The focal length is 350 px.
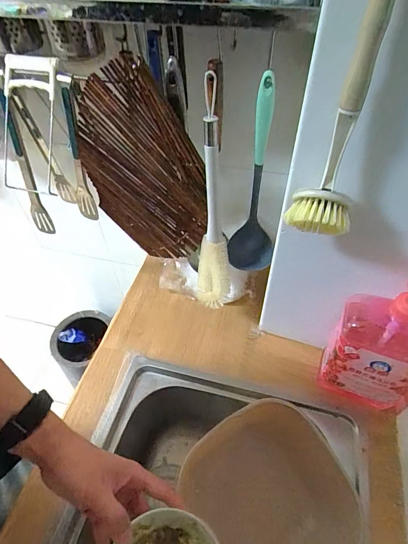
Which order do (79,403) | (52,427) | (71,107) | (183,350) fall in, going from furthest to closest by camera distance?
(183,350) → (79,403) → (71,107) → (52,427)

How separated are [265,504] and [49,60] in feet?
2.336

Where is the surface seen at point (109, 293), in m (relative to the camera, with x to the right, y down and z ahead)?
(-0.367, 0.082, 1.340)

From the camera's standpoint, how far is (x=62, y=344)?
1.212m

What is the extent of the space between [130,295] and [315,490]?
0.505 meters

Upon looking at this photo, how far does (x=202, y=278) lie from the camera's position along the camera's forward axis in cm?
64.2

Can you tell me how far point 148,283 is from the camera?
797 millimetres

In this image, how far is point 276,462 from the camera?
21.58 inches

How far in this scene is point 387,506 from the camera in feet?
1.681

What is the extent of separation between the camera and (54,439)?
376 millimetres

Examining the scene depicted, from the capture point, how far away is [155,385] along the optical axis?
2.100 feet

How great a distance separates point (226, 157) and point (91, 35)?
327 millimetres

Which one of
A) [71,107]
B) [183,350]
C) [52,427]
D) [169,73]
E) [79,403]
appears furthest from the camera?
[183,350]

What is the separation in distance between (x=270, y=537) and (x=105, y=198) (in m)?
0.587

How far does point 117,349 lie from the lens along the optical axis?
68.9 centimetres

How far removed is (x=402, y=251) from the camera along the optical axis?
46.5cm

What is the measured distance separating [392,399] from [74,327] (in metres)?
1.024

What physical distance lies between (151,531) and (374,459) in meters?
0.370

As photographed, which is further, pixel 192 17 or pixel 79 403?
pixel 79 403

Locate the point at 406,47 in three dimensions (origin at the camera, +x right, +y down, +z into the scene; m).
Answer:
(0.164, -0.182, 0.280)

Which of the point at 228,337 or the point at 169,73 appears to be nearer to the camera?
the point at 169,73

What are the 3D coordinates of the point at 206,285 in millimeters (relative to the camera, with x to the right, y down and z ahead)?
(5, 26, 645)

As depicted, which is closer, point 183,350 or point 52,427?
point 52,427
